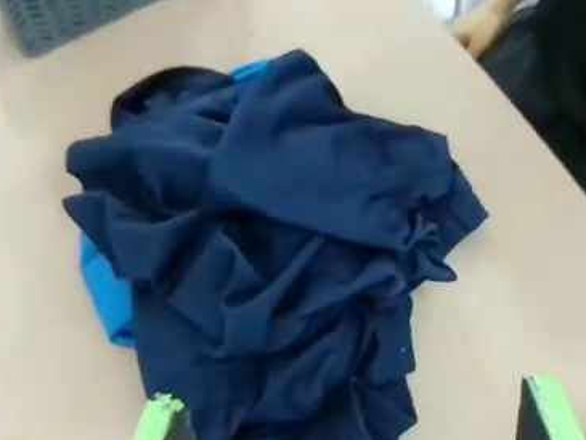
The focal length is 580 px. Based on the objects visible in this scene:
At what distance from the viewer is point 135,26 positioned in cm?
55.1

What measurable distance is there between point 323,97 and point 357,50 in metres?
0.167

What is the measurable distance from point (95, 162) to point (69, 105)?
0.177 metres

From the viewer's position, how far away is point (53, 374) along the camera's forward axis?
0.426m

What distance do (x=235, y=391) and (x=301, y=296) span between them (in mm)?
90

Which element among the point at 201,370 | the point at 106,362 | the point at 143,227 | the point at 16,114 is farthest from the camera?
the point at 16,114

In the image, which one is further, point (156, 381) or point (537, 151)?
point (537, 151)

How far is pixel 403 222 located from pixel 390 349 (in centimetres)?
9.9

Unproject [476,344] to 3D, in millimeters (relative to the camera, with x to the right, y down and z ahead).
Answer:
(154, 105, 471)

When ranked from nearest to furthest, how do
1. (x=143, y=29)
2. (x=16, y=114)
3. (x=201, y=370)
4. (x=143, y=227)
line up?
1. (x=143, y=227)
2. (x=201, y=370)
3. (x=16, y=114)
4. (x=143, y=29)

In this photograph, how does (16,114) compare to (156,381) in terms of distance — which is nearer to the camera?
(156,381)

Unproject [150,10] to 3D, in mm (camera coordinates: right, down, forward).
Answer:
(-148, -212, 560)

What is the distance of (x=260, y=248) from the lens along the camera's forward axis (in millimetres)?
359

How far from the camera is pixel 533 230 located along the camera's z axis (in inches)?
20.36

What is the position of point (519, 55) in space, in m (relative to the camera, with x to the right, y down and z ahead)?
(0.280, -0.213, 0.683)

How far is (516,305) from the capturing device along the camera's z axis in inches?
19.21

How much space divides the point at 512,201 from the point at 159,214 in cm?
33.2

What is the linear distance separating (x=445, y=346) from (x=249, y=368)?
0.176m

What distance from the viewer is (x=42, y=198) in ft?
1.565

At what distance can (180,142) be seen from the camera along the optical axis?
36.2 centimetres

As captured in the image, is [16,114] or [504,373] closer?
[504,373]

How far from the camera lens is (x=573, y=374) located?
470 millimetres

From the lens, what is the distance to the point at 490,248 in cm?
50.5
